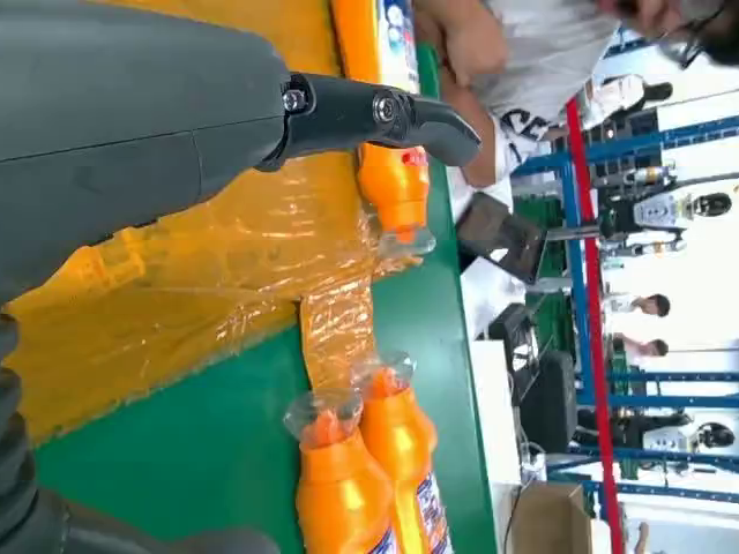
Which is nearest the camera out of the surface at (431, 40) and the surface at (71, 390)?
The surface at (71, 390)
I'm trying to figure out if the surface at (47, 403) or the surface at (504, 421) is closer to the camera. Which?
The surface at (47, 403)
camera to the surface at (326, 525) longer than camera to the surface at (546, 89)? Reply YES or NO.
NO
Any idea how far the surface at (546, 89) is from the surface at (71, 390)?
80cm
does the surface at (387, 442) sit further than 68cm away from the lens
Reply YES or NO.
NO
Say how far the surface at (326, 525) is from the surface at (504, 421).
54cm
